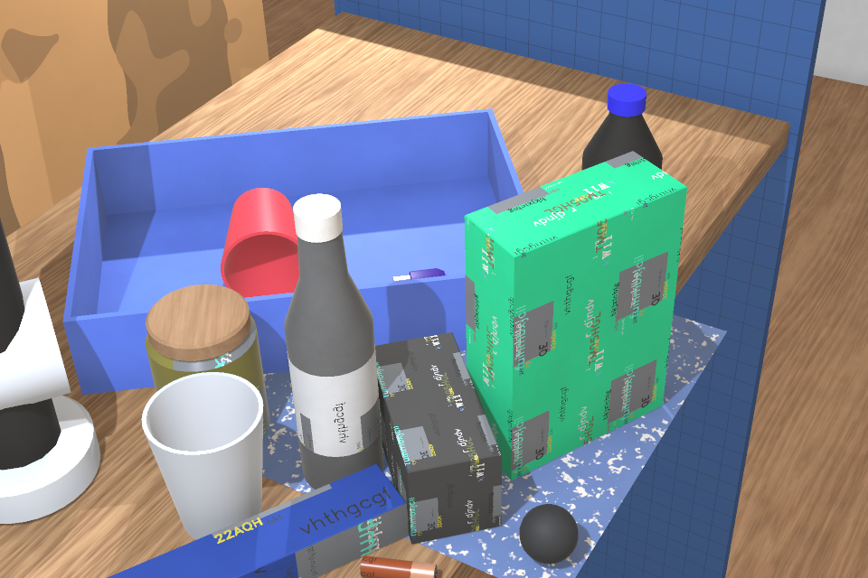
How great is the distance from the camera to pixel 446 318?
1006mm

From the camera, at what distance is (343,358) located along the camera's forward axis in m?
0.83

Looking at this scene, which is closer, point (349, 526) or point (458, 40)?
point (349, 526)

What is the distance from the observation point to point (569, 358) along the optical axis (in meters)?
0.87

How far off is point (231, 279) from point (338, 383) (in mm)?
265

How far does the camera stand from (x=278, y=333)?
3.251ft

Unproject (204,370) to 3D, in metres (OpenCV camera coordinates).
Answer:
(-0.160, 0.057, 0.873)

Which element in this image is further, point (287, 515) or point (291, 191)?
point (291, 191)

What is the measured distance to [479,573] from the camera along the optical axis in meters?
2.03

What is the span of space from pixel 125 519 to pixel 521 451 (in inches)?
11.29

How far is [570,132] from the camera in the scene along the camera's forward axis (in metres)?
1.30

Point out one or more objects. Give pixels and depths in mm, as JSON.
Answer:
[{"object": "cup", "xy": [261, 253], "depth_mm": 1121}, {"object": "box", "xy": [438, 439], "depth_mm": 847}]

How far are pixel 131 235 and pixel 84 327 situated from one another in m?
0.23

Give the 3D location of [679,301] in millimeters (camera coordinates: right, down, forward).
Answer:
(297, 15, 1515)

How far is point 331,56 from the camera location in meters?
1.46

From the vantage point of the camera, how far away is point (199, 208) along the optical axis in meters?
1.20

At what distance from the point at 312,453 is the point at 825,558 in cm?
139.4

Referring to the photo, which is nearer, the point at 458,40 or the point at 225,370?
the point at 225,370
